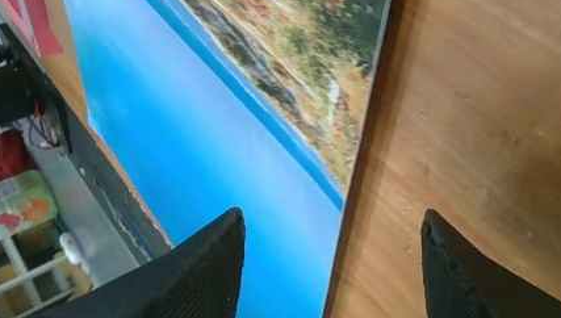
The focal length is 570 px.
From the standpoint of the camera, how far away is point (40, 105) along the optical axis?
677mm

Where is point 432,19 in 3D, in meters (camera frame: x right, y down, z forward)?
(0.038, -0.035, 0.135)

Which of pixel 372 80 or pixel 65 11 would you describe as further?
pixel 65 11

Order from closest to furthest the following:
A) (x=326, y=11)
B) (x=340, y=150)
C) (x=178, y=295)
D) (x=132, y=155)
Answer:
(x=178, y=295)
(x=326, y=11)
(x=340, y=150)
(x=132, y=155)

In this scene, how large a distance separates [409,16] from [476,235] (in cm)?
6.3

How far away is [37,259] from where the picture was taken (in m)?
4.461

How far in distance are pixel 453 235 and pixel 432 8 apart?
0.182 feet

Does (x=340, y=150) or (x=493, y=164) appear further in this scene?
(x=340, y=150)

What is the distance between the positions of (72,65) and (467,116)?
1.359 feet

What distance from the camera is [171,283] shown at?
97 mm

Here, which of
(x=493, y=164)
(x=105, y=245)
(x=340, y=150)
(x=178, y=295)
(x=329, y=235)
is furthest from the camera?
(x=105, y=245)

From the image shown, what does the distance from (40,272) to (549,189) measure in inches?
182.48

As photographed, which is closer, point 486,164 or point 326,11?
point 486,164

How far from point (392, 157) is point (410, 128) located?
1.6 cm

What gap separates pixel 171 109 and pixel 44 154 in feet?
2.275

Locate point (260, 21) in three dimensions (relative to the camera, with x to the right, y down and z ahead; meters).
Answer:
(-0.006, -0.048, 0.201)

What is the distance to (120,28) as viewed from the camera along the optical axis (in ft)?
1.103

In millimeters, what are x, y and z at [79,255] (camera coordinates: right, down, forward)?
(-343, 167, 1035)

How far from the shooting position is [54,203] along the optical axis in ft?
3.461

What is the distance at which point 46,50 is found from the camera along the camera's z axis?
0.499m

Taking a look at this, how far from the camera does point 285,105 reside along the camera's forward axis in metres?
0.210

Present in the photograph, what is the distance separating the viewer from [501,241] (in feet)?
0.477

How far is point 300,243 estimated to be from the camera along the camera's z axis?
0.803 ft
